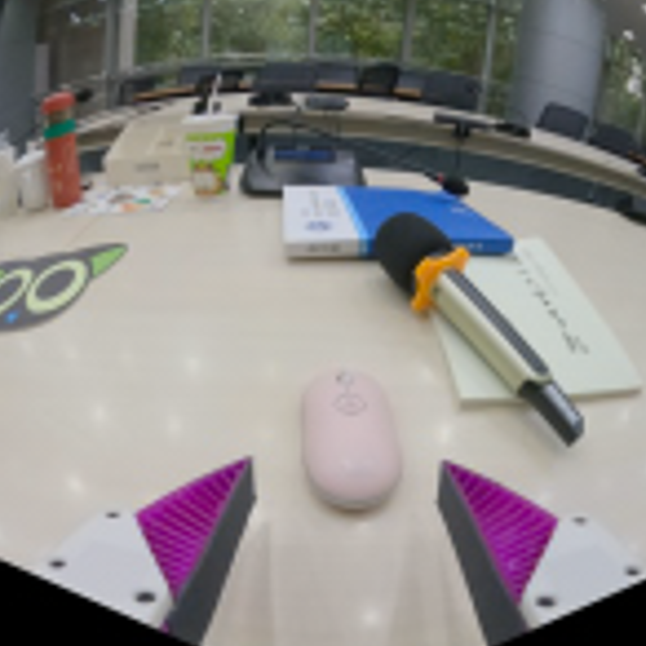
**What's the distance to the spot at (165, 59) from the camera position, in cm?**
Somewhere near 388.7 cm.

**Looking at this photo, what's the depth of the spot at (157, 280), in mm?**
Around 395 mm.

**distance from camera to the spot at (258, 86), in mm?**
Its depth is about 2287 mm.

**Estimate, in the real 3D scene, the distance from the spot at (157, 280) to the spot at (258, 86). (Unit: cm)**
My estimate is 248.3 cm.

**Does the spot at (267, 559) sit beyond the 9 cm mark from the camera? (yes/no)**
Yes.

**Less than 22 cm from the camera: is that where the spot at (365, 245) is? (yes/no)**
No.

